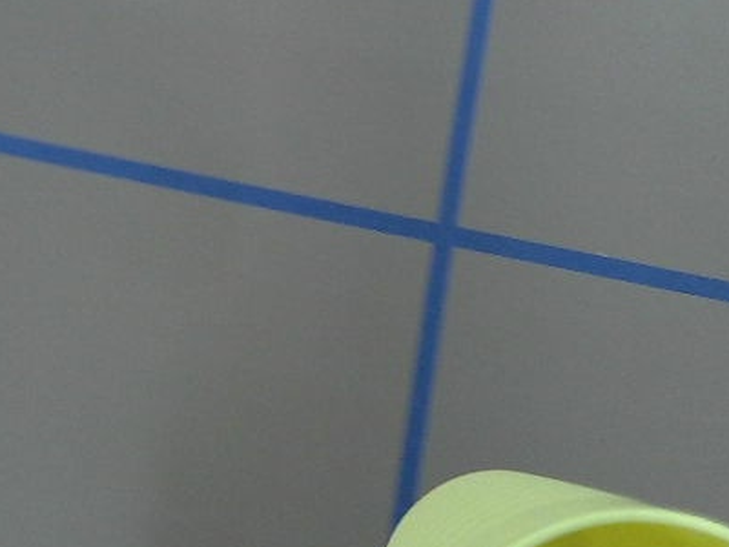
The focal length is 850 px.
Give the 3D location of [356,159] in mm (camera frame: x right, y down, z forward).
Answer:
(-4, -58, 428)

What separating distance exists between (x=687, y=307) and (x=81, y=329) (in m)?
0.301

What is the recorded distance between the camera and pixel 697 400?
1.397ft

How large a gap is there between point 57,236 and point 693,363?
322 mm

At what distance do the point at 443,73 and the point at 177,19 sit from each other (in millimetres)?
140

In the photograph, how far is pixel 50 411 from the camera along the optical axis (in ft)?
1.355

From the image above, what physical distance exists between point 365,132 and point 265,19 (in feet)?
0.259

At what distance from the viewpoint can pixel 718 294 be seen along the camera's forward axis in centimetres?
42.9

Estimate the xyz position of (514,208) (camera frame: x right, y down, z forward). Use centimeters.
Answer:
(7.6, -3.3, 42.9)

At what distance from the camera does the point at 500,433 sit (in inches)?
16.57

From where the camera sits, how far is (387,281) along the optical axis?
424 mm

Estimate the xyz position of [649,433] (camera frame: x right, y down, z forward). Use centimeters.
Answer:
(13.9, 7.7, 42.4)

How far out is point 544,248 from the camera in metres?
0.428

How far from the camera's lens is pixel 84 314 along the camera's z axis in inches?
16.41

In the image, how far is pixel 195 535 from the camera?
41.2 cm

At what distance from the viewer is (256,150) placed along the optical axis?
426mm

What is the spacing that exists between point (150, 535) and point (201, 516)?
1.02 inches

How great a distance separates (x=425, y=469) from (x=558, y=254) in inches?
4.91
